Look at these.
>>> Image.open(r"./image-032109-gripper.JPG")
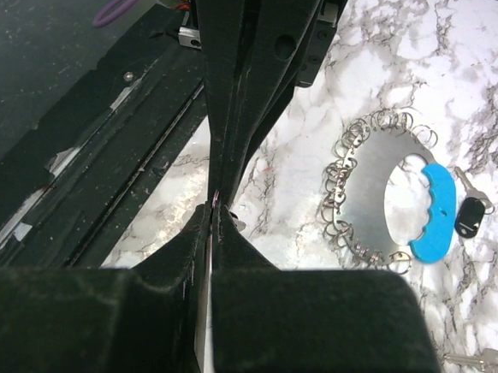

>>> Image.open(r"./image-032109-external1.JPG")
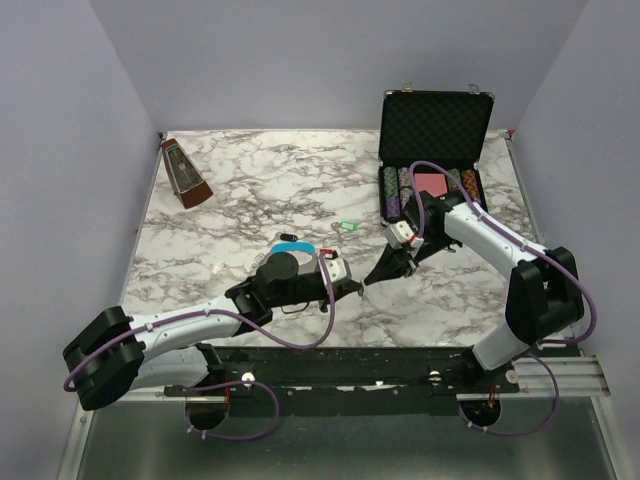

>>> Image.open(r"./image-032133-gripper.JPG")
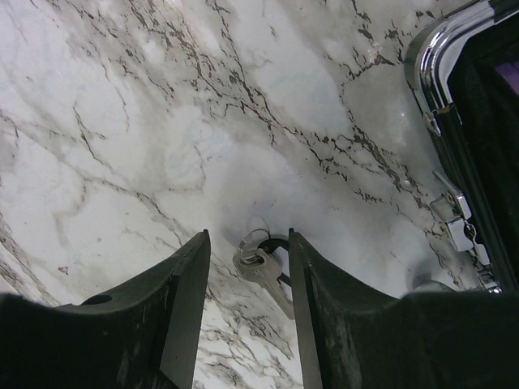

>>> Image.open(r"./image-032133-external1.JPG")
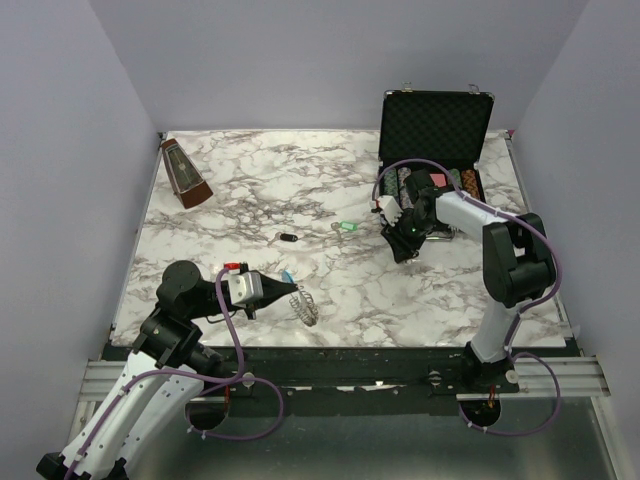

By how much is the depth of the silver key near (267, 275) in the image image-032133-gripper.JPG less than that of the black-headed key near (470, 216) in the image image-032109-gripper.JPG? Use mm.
173 mm.
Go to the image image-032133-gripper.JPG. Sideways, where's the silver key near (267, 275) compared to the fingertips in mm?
Right 9 mm.
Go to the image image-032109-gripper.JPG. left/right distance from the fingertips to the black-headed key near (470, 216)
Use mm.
Right 257 mm.
